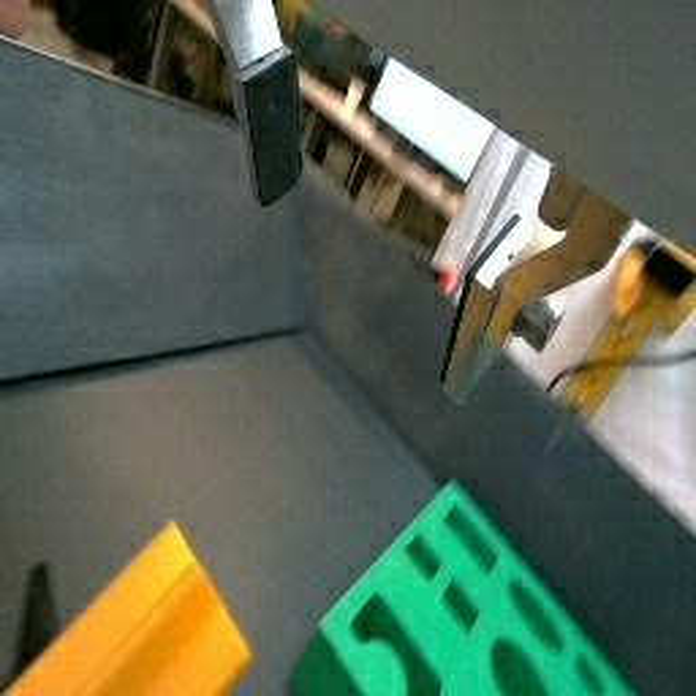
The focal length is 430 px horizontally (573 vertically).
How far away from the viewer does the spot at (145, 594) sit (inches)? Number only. 6.2
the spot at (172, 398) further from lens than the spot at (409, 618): yes
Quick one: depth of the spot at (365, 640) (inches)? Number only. 12.3
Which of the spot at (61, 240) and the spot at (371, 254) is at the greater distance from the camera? spot at (371, 254)
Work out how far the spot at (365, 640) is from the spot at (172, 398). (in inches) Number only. 9.3
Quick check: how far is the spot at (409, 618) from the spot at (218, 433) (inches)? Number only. 8.2
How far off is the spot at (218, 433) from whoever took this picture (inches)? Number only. 15.8
